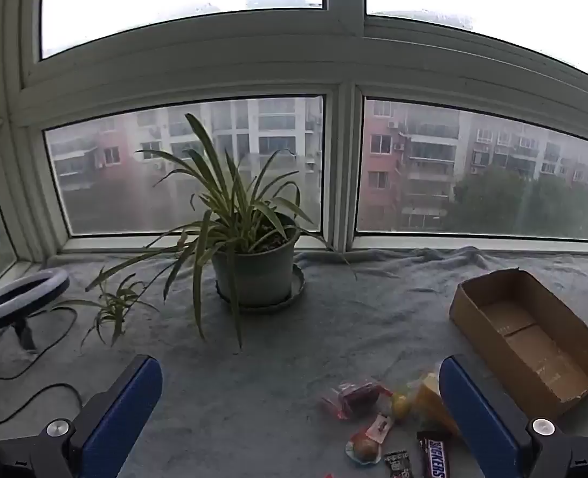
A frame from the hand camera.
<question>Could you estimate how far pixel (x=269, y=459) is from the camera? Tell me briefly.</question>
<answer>The estimated depth of pixel (x=269, y=459) from the camera is 11.7 inches.</answer>
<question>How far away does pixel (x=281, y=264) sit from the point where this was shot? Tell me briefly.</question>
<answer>The distance between the lens and pixel (x=281, y=264) is 19.0 inches.</answer>
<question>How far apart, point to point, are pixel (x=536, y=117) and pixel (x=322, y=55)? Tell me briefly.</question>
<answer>In the real scene, pixel (x=536, y=117) and pixel (x=322, y=55) are separated by 17.3 inches, point to point.</answer>
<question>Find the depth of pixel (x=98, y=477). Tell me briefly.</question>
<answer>Pixel (x=98, y=477) sits 2.3 inches from the camera.</answer>
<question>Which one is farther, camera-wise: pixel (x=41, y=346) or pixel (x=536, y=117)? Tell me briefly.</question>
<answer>Between pixel (x=41, y=346) and pixel (x=536, y=117), the object deeper in the scene is pixel (x=536, y=117).</answer>
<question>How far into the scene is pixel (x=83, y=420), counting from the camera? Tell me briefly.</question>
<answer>Pixel (x=83, y=420) appears at a camera distance of 2.6 inches.</answer>
